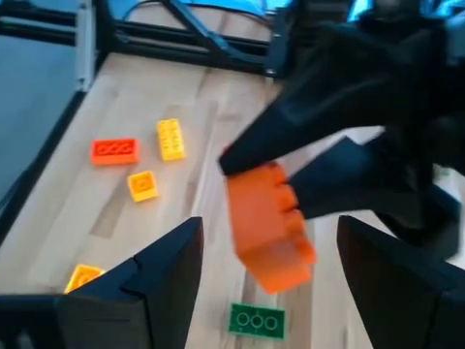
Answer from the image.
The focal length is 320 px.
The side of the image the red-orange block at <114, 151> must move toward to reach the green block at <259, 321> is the right.
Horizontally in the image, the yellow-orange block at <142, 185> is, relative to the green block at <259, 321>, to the left.
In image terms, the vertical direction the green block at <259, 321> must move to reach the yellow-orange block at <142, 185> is up.
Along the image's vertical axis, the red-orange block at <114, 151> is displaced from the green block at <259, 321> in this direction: up.
